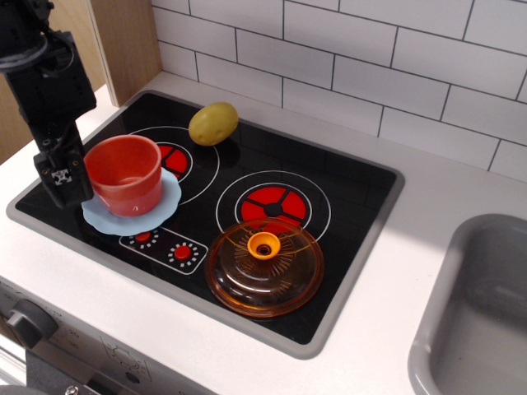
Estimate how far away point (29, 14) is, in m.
0.30
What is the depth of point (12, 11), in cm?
28.9
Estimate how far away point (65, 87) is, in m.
0.33
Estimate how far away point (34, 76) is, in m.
0.32
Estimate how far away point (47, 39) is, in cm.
32.4
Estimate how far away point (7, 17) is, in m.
0.29
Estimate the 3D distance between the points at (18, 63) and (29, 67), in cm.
1.0
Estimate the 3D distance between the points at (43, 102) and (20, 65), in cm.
3.2
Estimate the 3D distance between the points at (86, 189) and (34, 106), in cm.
6.6
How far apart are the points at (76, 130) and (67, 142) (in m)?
0.01
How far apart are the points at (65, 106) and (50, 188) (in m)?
0.06
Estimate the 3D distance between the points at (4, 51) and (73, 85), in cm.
4.4
